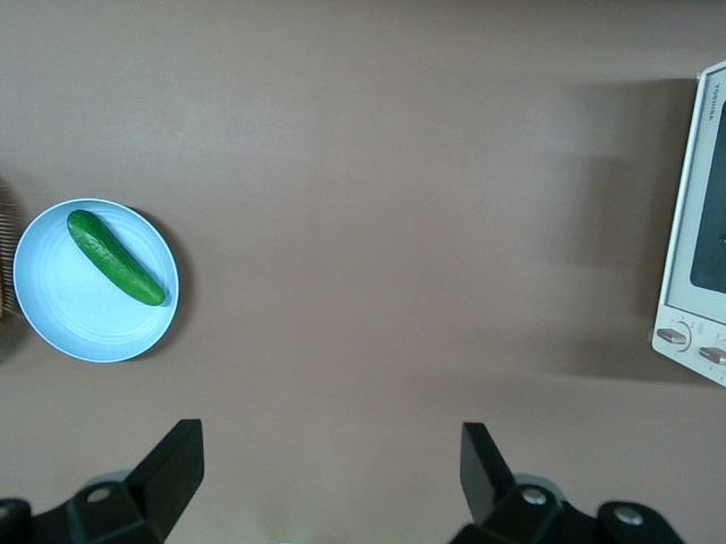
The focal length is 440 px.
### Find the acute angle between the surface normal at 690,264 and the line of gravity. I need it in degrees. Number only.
90

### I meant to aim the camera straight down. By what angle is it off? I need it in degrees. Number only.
8

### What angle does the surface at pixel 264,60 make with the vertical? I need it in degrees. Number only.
90

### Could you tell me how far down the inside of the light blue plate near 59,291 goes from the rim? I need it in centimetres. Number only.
1.9

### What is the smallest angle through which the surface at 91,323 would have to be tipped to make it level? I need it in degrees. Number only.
1

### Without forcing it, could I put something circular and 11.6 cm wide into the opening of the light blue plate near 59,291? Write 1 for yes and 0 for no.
1

